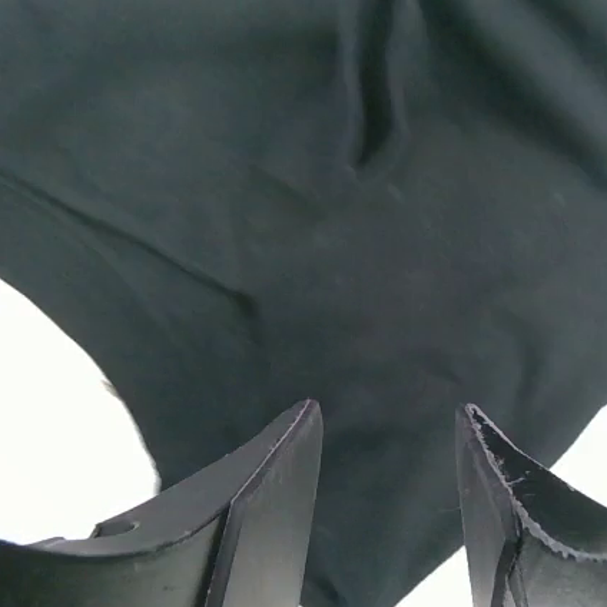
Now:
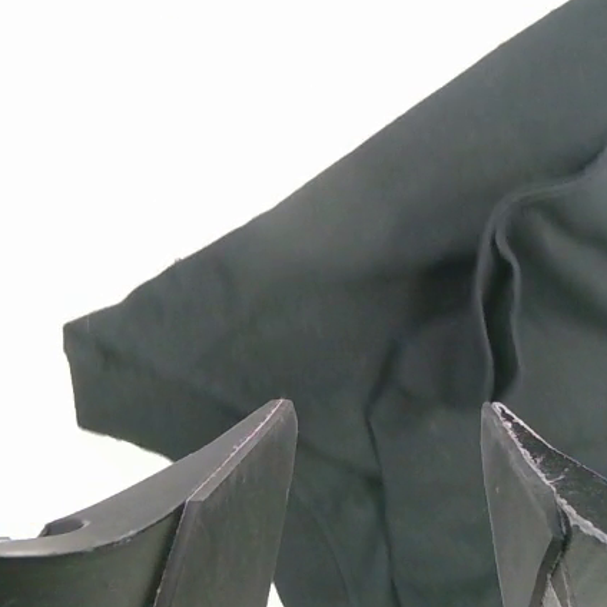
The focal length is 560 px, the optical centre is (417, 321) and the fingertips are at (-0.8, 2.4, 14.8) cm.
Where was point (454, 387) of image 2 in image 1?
[348, 192]
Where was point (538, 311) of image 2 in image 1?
[461, 104]
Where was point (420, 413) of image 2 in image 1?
[302, 225]
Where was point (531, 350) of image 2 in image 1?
[451, 155]
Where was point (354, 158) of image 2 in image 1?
out of view
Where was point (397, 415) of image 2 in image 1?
[274, 226]
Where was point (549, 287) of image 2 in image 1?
[474, 64]
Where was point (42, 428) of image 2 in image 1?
out of view
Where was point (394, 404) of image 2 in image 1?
[271, 209]
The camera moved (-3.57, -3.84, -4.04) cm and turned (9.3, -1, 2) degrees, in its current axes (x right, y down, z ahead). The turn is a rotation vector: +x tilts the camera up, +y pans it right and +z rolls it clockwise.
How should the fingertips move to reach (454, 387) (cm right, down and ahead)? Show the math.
In image 1: (348, 192)
Lens distortion: small
Without the rotation = (348, 192) rotated by (-9.3, 1, -2) degrees = (357, 287)
Shift in y = 287 - 387 = -100 px
Pixels from centre = 287 - 321 = -34 px
Depth = (focal length * move down - pixels from centre * move ahead) / shift = (560 * (-3.84) - (-34) * (-4.04)) / (-100) = (-2150.4 - 137.36) / (-100) = -2287.76 / (-100) = 22.9 cm
Right of the camera = (x - centre x) * depth / focal length = (454 - 417) * 22.9 / 560 = 1.5 cm
Down from the camera = (y - centre y) * depth / focal length = (387 - 321) * 22.9 / 560 = 2.7 cm
Offset = (right, down, depth) - fingertips = (1.5, 2.7, 22.9) - (-0.8, 2.4, 14.8) = (2.3, 0.3, 8.1) cm
Is that point where the fingertips would close? no
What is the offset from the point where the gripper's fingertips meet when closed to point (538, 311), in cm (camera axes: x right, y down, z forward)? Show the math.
In image 1: (461, 104)
Lens distortion: small
Without the rotation = (461, 104) rotated by (-9.3, 1, -2) degrees = (463, 201)
Shift in y = 201 - 311 = -110 px
Pixels from centre = 201 - 321 = -120 px
Depth = (focal length * move down - pixels from centre * move ahead) / shift = (560 * (-3.84) - (-120) * (-4.04)) / (-110) = (-2150.4 - 484.8) / (-110) = -2635.2 / (-110) = 24.0 cm
Right of the camera = (x - centre x) * depth / focal length = (538 - 417) * 24.0 / 560 = 5.2 cm
Down from the camera = (y - centre y) * depth / focal length = (311 - 321) * 24.0 / 560 = -0.4 cm
Offset = (right, down, depth) - fingertips = (5.2, -0.4, 24.0) - (-0.8, 2.4, 14.8) = (6.0, -2.8, 9.2) cm
Is that point where the fingertips would close? no
